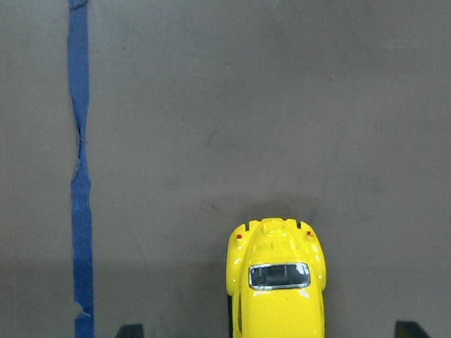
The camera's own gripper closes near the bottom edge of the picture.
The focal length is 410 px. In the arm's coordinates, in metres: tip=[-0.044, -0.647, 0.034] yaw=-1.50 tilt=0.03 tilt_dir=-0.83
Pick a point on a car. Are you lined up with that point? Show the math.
Car: at (277, 326)
Spot straight below the gripper: (267, 335)
Error right in the image ~ 0.003 m
Error up in the image ~ 0.007 m
Image right, in the arm's axes = (cos(yaw), sin(yaw)) = (cos(-1.50), sin(-1.50)) = (0.071, -0.997)
Image up, in the arm's axes = (-sin(yaw), cos(yaw)) = (0.997, 0.071)
Move = error right * image right + error up * image up = 0.003 * (0.071, -0.997) + 0.007 * (0.997, 0.071) = (0.007, -0.002) m
Goal = tip + move = (-0.044, -0.647) + (0.007, -0.002) = (-0.037, -0.649) m
Distance to move = sqrt(0.007**2 + (-0.002)**2) = 0.007 m
Lined up (within 0.02 m)? 0.007 < 0.02, so yes
